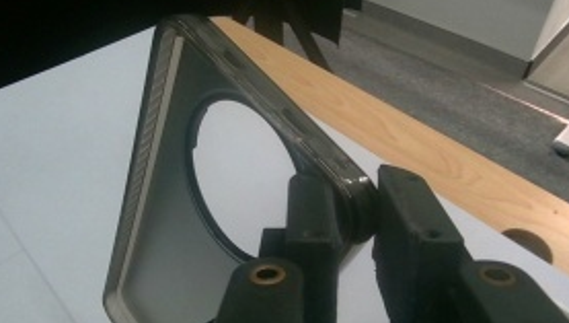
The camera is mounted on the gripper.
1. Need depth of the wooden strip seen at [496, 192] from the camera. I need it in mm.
~438 millimetres
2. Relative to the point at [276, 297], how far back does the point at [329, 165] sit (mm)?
~35 millimetres
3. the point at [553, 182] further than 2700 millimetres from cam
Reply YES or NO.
NO
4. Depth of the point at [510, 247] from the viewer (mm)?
~368 millimetres
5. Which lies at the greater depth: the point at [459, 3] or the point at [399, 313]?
the point at [459, 3]
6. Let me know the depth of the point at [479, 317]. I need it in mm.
~60 millimetres
